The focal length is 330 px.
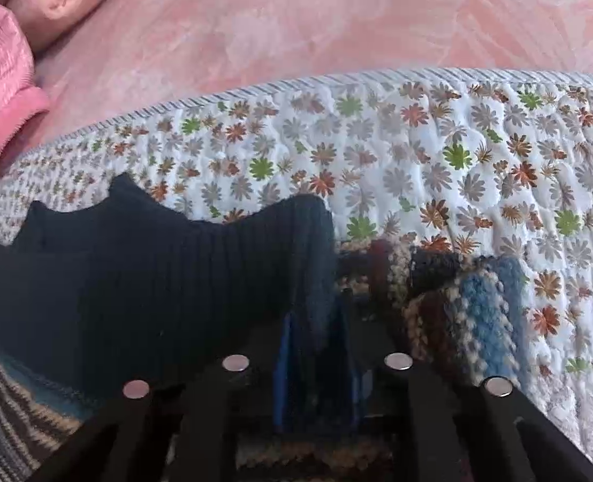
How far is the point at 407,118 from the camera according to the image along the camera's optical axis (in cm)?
15.1

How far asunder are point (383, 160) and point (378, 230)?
0.034m

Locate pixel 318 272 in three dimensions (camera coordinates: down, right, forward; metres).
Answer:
(0.012, 0.008, 0.118)

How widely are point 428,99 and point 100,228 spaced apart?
20.7cm

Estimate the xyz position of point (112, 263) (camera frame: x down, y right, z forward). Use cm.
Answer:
(1.4, -10.4, 16.4)

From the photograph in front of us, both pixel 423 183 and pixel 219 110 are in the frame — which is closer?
pixel 423 183

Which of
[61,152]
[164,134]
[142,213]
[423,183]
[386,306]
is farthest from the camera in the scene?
[61,152]

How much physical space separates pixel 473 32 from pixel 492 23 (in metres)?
0.019

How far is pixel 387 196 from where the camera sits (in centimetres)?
14.6

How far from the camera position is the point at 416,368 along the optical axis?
0.245 feet

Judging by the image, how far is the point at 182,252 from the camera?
151 millimetres

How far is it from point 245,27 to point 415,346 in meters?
0.243

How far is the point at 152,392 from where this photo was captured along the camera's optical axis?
0.229ft

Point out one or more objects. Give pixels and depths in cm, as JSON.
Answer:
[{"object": "blanket", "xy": [342, 6], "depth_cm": 18.7}]

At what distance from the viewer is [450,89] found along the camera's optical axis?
0.479ft

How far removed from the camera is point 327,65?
177 millimetres

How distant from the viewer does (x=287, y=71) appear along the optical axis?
185 millimetres

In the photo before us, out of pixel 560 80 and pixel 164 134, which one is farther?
pixel 164 134
